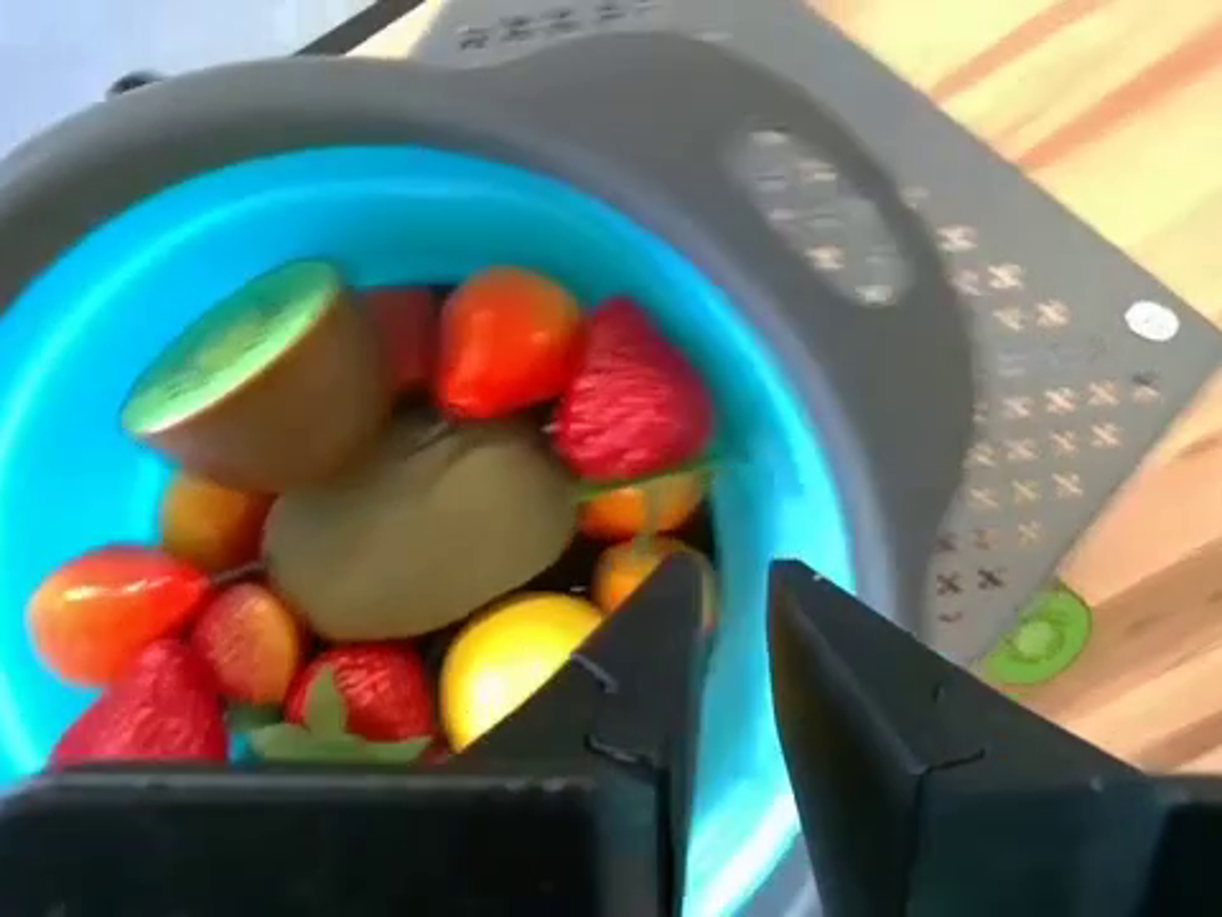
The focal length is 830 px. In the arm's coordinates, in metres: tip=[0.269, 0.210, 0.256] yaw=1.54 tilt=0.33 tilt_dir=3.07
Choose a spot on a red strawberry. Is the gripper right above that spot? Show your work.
Red strawberry: at (632, 429)
Going straight down, the gripper lands at: (696, 539)
Error right in the picture: about -0.015 m
Error up in the picture: about 0.026 m
Picture right, in the arm's axes = (cos(yaw), sin(yaw)) = (cos(1.54), sin(1.54)) = (0.031, 1.000)
Picture up, in the arm's axes = (-sin(yaw), cos(yaw)) = (-1.000, 0.031)
Move = error right * picture right + error up * picture up = -0.015 * (0.031, 1.000) + 0.026 * (-1.000, 0.031) = (-0.026, -0.014) m
New position = tip + move = (0.269, 0.210) + (-0.026, -0.014) = (0.243, 0.196) m
Distance to move = sqrt((-0.026)^2 + (-0.014)^2) = 0.030 m
Lined up (within 0.02 m)? 0.030 >= 0.02, so no
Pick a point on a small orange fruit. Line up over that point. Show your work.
Small orange fruit: at (655, 505)
Going straight down, the gripper lands at: (696, 539)
Error right in the picture: about -0.010 m
Error up in the picture: about 0.009 m
Picture right, in the arm's axes = (cos(yaw), sin(yaw)) = (cos(1.54), sin(1.54)) = (0.031, 1.000)
Picture up, in the arm's axes = (-sin(yaw), cos(yaw)) = (-1.000, 0.031)
Move = error right * picture right + error up * picture up = -0.010 * (0.031, 1.000) + 0.009 * (-1.000, 0.031) = (-0.009, -0.010) m
New position = tip + move = (0.269, 0.210) + (-0.009, -0.010) = (0.260, 0.200) m
Distance to move = sqrt((-0.009)^2 + (-0.010)^2) = 0.013 m
Lined up to begin with (within 0.02 m)? 0.013 < 0.02, so yes
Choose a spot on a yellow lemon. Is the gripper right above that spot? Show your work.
Yellow lemon: at (525, 635)
Going straight down, the gripper lands at: (696, 539)
Error right in the picture: about -0.038 m
Error up in the picture: about -0.018 m
Picture right, in the arm's axes = (cos(yaw), sin(yaw)) = (cos(1.54), sin(1.54)) = (0.031, 1.000)
Picture up, in the arm's axes = (-sin(yaw), cos(yaw)) = (-1.000, 0.031)
Move = error right * picture right + error up * picture up = -0.038 * (0.031, 1.000) + (-0.018) * (-1.000, 0.031) = (0.017, -0.039) m
New position = tip + move = (0.269, 0.210) + (0.017, -0.039) = (0.286, 0.171) m
Distance to move = sqrt(0.017^2 + (-0.039)^2) = 0.043 m
Lined up (within 0.02 m)? 0.043 >= 0.02, so no
